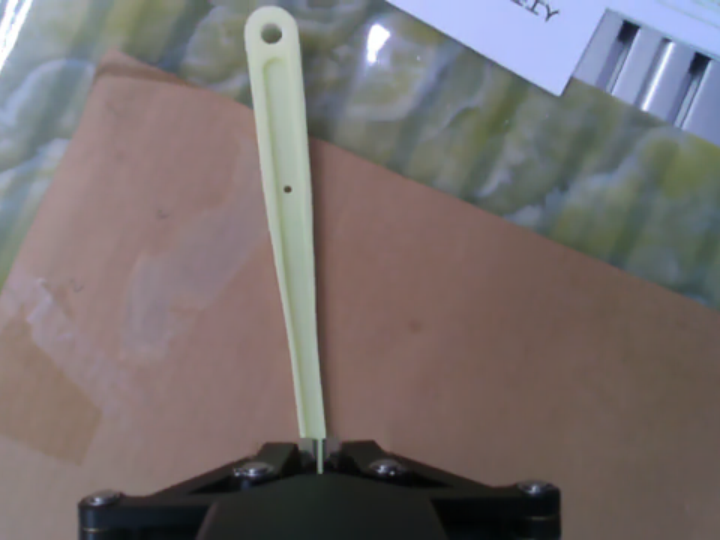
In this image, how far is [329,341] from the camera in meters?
0.32

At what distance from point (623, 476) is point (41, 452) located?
0.27m

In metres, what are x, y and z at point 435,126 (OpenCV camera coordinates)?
(0.037, -0.070, 0.330)

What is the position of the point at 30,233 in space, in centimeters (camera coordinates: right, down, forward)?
(-15.1, -1.7, 30.7)

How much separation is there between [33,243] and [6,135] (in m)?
0.05

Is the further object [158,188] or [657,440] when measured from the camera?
[657,440]

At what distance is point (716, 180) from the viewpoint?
343mm

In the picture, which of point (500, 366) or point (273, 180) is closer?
point (273, 180)

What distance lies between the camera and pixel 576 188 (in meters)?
0.34

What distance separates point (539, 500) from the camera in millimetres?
129

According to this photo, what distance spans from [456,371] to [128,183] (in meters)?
0.18

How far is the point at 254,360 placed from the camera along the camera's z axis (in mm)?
315

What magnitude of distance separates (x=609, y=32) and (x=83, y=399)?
1.007 feet

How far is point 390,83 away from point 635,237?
142mm

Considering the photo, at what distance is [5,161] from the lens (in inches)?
12.29

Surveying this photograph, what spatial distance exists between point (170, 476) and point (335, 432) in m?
0.08

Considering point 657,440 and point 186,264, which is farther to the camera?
point 657,440

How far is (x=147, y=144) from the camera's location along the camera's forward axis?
311mm

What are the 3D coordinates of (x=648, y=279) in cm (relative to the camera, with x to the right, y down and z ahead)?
(14.2, 0.5, 34.0)

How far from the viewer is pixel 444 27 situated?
330 mm

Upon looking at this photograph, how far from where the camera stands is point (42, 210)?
308 millimetres
